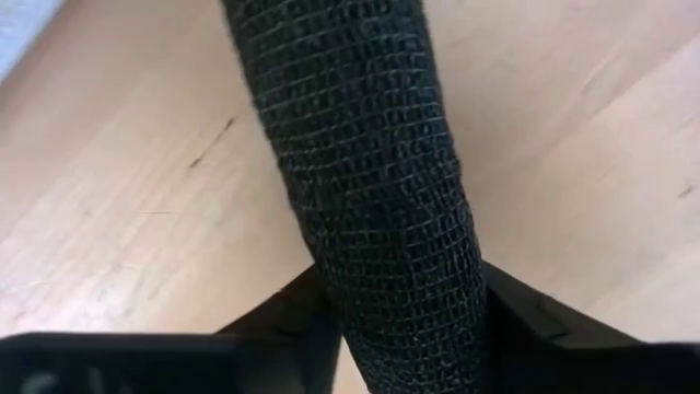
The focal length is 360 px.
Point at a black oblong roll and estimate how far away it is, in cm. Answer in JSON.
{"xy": [361, 164], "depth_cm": 6.6}
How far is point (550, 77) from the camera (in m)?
0.100
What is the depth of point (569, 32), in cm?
9.7
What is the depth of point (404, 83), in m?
0.066
